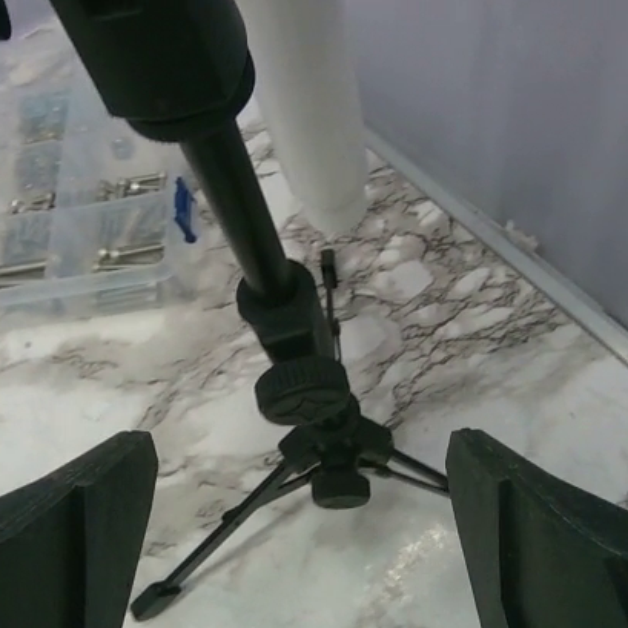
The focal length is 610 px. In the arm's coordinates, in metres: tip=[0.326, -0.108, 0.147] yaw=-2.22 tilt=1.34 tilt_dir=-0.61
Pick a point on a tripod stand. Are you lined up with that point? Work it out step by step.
Tripod stand: at (290, 326)
Spot straight below the gripper: (362, 546)
Error right in the picture ≈ 0.003 m
Error up in the picture ≈ 0.021 m
Picture right, in the arm's axes = (cos(yaw), sin(yaw)) = (cos(-2.22), sin(-2.22)) = (-0.605, -0.797)
Picture up, in the arm's axes = (-sin(yaw), cos(yaw)) = (0.797, -0.605)
Move = error right × picture right + error up × picture up = 0.003 × (-0.605, -0.797) + 0.021 × (0.797, -0.605) = (0.015, -0.015) m
Target = tip + move = (0.326, -0.108) + (0.015, -0.015) = (0.341, -0.123) m
Length of the move = √(0.015² + (-0.015)²) = 0.021 m
Lined up (within 0.02 m)? 0.021 ≥ 0.02, so no
